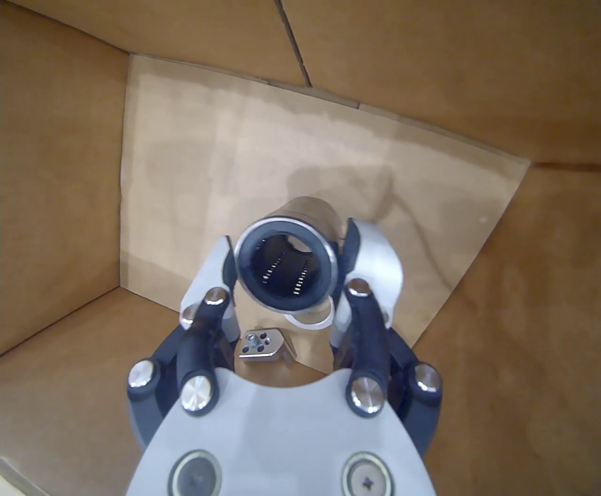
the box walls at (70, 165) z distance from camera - 0.15 m
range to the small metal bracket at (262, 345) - 0.20 m
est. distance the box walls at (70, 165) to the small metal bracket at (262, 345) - 0.20 m
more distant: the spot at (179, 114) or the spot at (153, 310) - the spot at (153, 310)
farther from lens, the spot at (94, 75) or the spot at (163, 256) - the spot at (163, 256)
